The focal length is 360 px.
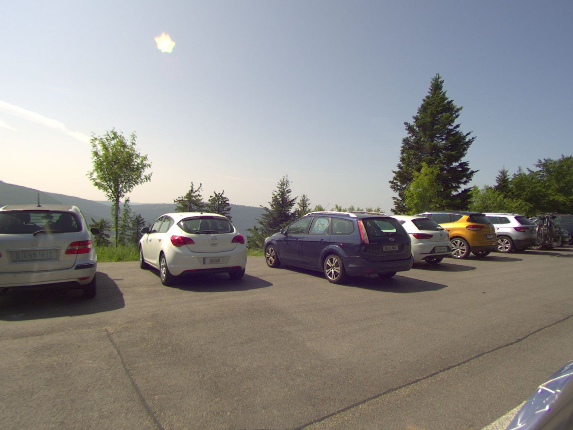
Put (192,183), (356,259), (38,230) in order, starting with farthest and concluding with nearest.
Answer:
(192,183) → (356,259) → (38,230)

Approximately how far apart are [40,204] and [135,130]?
28.0 feet

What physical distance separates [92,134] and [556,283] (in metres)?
14.1

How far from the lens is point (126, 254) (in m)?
11.4

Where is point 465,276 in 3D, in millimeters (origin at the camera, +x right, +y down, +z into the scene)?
(4207, 1402, 8702)

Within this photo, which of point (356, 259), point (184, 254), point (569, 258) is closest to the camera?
point (184, 254)

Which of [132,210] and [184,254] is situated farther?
[132,210]

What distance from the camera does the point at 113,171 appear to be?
12.7m

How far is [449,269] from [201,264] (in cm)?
669

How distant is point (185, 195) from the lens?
7180 cm

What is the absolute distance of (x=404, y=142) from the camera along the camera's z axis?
2754cm

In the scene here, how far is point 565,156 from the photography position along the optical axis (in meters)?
45.9

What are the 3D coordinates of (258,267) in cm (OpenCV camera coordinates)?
(-78, 139, 981)

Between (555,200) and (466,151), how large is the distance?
26.6 metres

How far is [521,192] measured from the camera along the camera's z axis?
46795 mm

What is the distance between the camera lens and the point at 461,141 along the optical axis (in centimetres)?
2584

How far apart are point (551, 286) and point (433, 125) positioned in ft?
69.4

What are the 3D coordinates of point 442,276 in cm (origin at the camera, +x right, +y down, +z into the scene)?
(368, 140, 867)

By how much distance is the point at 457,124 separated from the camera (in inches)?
1061

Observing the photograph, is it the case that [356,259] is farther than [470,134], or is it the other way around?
[470,134]

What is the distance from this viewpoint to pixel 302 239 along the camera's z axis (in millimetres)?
8673

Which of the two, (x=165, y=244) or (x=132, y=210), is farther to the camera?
(x=132, y=210)

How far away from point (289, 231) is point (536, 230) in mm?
11147
